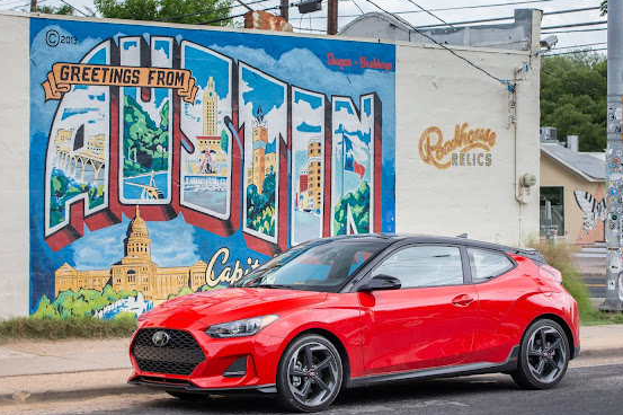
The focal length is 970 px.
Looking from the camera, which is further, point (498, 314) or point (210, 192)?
point (210, 192)

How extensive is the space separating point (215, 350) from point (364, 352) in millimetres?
1417

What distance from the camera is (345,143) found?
1602cm

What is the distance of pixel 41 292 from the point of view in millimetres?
13339

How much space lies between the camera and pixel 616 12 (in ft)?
51.3

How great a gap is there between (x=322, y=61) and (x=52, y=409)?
862 cm

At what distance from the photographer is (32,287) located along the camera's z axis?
13.3 metres

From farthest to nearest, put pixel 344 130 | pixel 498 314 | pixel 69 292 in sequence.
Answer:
1. pixel 344 130
2. pixel 69 292
3. pixel 498 314

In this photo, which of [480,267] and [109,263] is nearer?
[480,267]

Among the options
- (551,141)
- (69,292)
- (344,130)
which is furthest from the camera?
(551,141)

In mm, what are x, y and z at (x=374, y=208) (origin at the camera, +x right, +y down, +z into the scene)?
(1064, 10, 16389)

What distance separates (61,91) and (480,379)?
698 cm

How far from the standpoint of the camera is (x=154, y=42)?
14275mm

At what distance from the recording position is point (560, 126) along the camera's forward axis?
7554cm

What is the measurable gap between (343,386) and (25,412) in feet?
9.31

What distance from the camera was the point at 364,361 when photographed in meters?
8.66

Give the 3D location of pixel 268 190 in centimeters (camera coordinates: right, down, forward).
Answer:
(-67, -27, 1527)

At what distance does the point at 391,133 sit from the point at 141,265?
16.4 feet

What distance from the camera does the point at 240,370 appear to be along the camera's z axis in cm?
805

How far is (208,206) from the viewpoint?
48.1 feet

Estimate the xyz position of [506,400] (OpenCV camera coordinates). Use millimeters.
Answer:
(1871, 1855, 9323)

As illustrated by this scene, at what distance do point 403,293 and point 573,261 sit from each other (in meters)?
9.15
